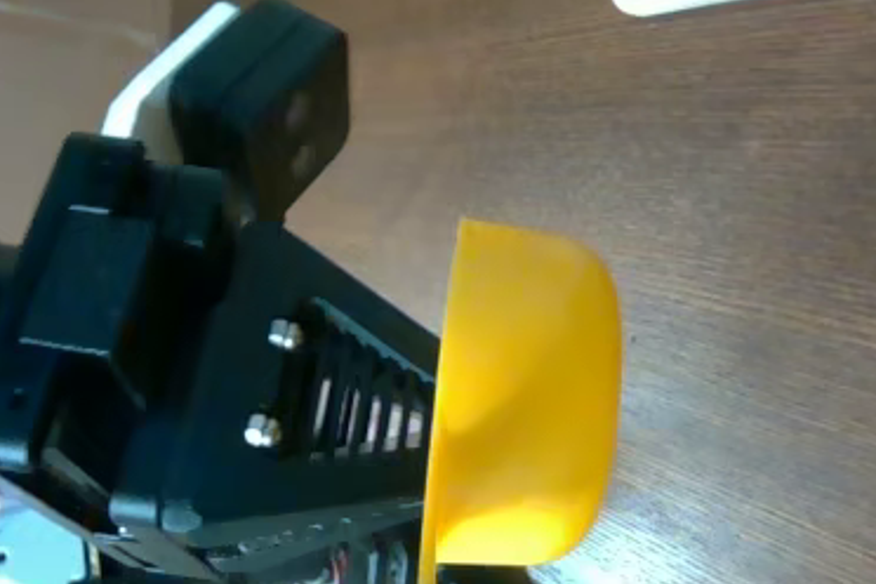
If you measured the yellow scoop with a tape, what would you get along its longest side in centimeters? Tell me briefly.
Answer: 5.3 centimetres, roughly.
